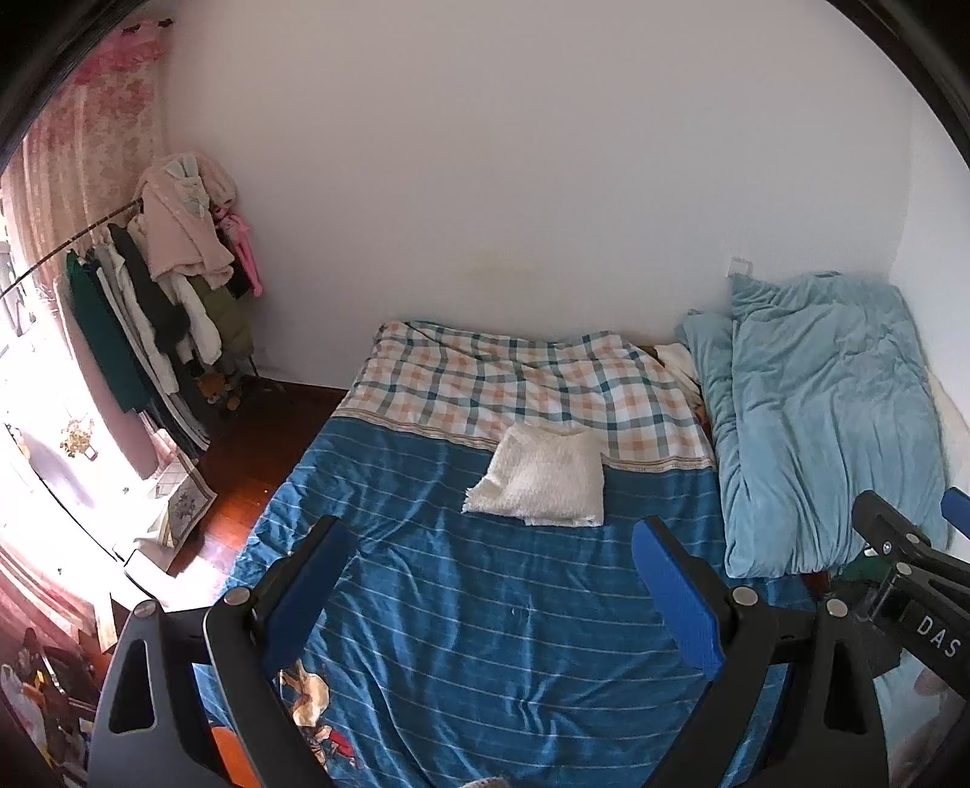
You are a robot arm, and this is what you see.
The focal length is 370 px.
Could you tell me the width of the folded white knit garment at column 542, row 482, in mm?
~292 mm
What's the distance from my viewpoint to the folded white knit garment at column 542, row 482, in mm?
~859 mm
